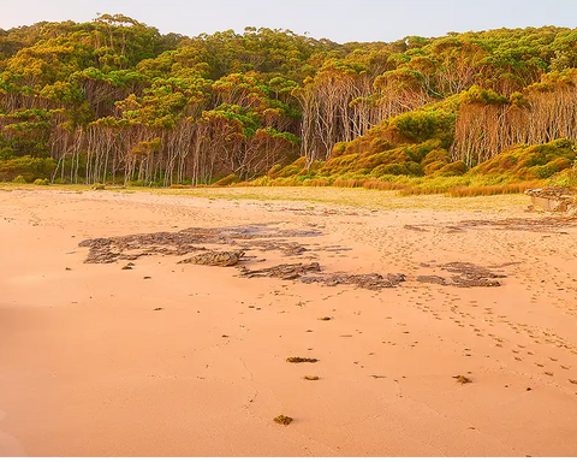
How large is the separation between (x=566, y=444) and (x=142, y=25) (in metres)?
60.6

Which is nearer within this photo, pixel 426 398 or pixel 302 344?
pixel 426 398

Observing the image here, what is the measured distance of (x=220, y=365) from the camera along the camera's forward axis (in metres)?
5.56

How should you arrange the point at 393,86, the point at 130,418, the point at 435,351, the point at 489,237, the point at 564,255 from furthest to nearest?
the point at 393,86 → the point at 489,237 → the point at 564,255 → the point at 435,351 → the point at 130,418

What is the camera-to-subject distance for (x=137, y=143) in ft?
137

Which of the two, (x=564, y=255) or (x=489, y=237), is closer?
(x=564, y=255)

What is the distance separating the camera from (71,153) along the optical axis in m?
43.2

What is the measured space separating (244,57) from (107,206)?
3917 cm

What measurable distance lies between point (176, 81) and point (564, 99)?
85.3 ft

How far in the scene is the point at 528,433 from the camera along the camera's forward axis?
14.8ft

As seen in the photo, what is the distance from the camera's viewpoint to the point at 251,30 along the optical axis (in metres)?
64.1

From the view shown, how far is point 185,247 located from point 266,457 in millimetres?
8340

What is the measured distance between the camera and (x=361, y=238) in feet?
43.5

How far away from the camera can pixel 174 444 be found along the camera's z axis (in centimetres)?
416

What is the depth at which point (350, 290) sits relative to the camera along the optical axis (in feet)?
27.8

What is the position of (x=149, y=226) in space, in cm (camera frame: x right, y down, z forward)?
(-356, -12, 1600)

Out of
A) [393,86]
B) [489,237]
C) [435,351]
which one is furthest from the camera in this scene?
[393,86]

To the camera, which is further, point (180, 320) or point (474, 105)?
point (474, 105)

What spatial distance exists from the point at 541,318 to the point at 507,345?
1.23m

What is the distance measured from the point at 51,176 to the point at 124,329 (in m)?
37.3

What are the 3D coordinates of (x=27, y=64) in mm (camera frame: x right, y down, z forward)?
(-20605, -13058, 47390)

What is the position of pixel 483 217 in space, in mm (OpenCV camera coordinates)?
(4989, -414, 17121)

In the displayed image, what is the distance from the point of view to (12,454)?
3.92m
